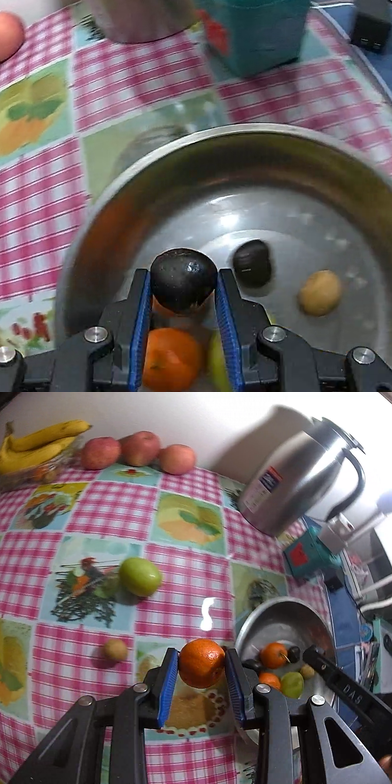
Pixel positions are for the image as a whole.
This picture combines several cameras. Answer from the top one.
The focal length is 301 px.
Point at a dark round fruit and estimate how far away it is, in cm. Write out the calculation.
Position in the image: (182, 278)
Opposite edges: (151, 262), (209, 295)
Size in the image = sqrt((209 - 151)^2 + (295 - 262)^2) = 67 px
Actual size: about 2.5 cm
Distance from the camera = focal length * actual size / size in the image = 301 * 2.5 / 67 = 11.2 cm
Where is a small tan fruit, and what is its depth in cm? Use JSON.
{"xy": [319, 292], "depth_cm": 14.6}
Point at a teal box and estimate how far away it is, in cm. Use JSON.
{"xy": [253, 15], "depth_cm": 16.8}
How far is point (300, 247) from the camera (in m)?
0.177
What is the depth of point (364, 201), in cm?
16.1
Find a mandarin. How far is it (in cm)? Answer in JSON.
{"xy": [170, 359], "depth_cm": 13.8}
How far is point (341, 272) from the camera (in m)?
0.165
